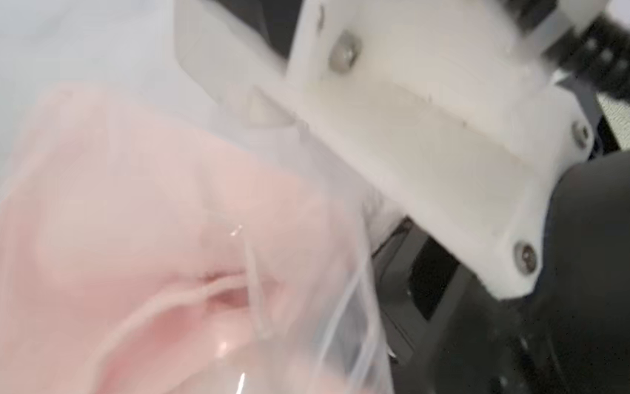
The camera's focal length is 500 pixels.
### Is the spot at x=525, y=281 farther from the camera than the spot at x=80, y=59, or is it the other way around? Reply in plain English.
In this photo, of the spot at x=525, y=281 and the spot at x=80, y=59, the more distant one is the spot at x=80, y=59.

### depth from camera for the spot at x=556, y=387
Reply in plain English.
The spot at x=556, y=387 sits 9.6 cm from the camera.

### Taking 4 cm as the threshold, is the spot at x=509, y=265 beyond it from the camera? Answer yes or no.
yes

### Give me the depth of the spot at x=255, y=67. Reply in plain English.
Seen from the camera, the spot at x=255, y=67 lies at a depth of 9.8 cm.

